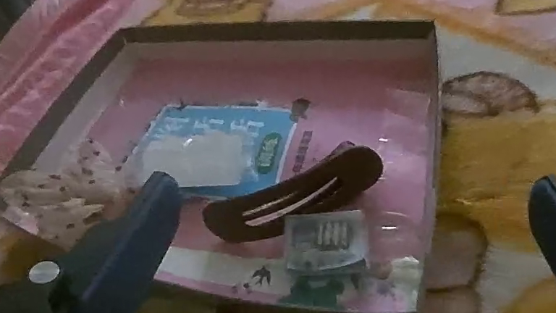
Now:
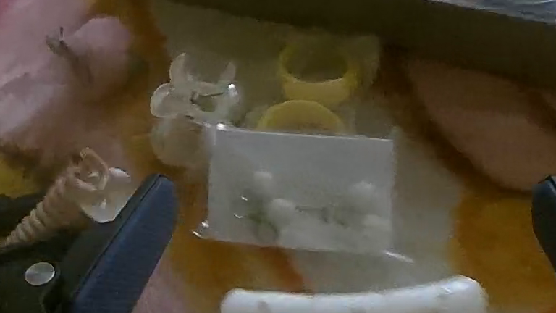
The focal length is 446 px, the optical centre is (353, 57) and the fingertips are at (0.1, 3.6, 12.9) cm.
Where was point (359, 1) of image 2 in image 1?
[183, 292]
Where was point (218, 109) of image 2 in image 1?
out of view
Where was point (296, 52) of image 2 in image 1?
out of view
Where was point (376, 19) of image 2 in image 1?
[203, 300]
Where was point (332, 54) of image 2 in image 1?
out of view
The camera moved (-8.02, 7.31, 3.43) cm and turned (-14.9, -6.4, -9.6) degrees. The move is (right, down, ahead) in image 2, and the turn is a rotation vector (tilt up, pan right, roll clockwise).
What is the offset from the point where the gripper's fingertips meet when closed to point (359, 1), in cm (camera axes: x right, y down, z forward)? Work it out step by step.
In image 1: (183, 292)
Lens distortion: too large to triangulate
Depth by eye ≈ 18.6 cm
Right of the camera = (x - centre x) * depth / focal length = (359 - 353) * 18.6 / 446 = 0.3 cm
Down from the camera = (y - centre y) * depth / focal length = (1 - 57) * 18.6 / 446 = -2.3 cm
From the fingertips = (right, down, depth) - fingertips = (0.3, -2.3, 18.6) - (0.1, 3.6, 12.9) = (0.2, -5.9, 5.7) cm
If I closed now, would that point be between the fingertips? no
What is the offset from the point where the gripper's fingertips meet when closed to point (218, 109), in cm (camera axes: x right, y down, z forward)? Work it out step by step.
In image 1: out of view, so can't triangulate
Depth by eye ≈ 16.4 cm
Right of the camera ≈ -5.1 cm
Down from the camera ≈ 2.0 cm
From the fingertips = (right, down, depth) - fingertips = (-5.1, 2.0, 16.4) - (0.1, 3.6, 12.9) = (-5.2, -1.6, 3.5) cm
If I closed now, would that point be between the fingertips? no
